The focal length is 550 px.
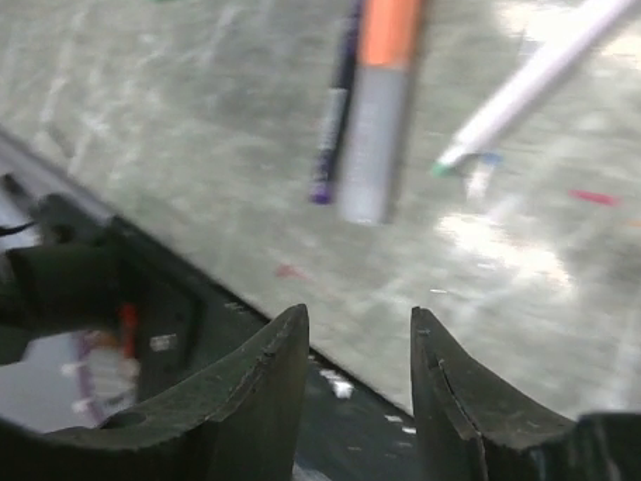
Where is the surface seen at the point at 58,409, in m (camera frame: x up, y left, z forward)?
(-0.149, 0.228, 0.502)

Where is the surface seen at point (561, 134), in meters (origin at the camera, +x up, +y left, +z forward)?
(0.042, -0.096, 0.211)

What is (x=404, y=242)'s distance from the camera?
0.26m

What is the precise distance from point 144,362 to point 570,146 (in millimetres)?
316

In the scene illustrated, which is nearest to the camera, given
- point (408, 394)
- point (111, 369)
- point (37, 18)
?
point (408, 394)

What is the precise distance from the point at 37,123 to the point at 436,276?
392 mm

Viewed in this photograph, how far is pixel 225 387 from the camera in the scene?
0.09 m

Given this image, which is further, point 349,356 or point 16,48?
point 16,48

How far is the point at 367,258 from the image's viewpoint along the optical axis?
0.911 feet

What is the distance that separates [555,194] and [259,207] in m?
0.17

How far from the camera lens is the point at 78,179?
1.489ft

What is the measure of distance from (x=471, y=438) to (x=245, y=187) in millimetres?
281

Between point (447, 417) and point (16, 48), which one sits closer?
point (447, 417)

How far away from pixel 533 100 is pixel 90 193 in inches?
13.78

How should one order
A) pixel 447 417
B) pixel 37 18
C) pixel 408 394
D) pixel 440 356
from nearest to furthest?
pixel 447 417
pixel 440 356
pixel 408 394
pixel 37 18

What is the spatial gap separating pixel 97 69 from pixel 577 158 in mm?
352

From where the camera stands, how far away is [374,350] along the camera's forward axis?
0.28 metres

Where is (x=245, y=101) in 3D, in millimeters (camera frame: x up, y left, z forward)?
(80, 42, 325)

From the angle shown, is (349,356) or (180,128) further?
(180,128)

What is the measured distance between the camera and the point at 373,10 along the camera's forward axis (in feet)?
0.80

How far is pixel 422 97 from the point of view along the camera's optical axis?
0.25m

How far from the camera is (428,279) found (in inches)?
10.07

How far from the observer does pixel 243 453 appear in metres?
0.09
